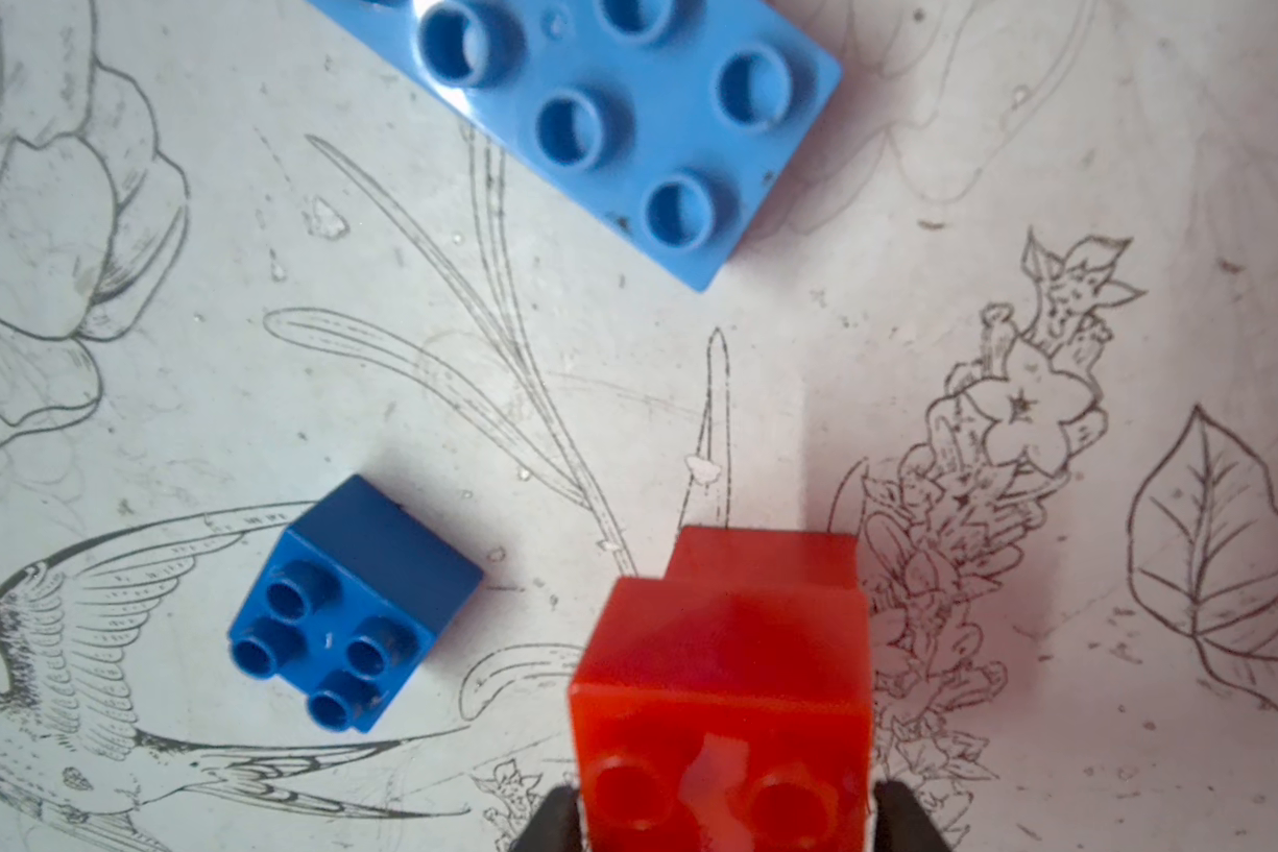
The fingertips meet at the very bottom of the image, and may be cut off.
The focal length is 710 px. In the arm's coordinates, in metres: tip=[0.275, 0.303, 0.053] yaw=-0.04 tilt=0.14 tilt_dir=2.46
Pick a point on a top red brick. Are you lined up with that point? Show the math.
Top red brick: at (722, 788)
Where the gripper would land: (729, 829)
Offset right in the image ≈ 0.001 m
Offset up in the image ≈ 0.020 m
Image right, in the arm's axes = (cos(yaw), sin(yaw)) = (cos(-0.04), sin(-0.04)) = (0.999, -0.040)
Image up, in the arm's axes = (-sin(yaw), cos(yaw)) = (0.040, 0.999)
Move = offset right * image right + offset up * image up = 0.001 * (0.999, -0.040) + 0.020 * (0.040, 0.999) = (0.002, 0.020) m
New position = tip + move = (0.275, 0.303) + (0.002, 0.020) = (0.277, 0.323) m
Distance to move = sqrt(0.002^2 + 0.020^2) = 0.02010 m
Lined up (within 0.02 m)? 0.02010 >= 0.02, so no
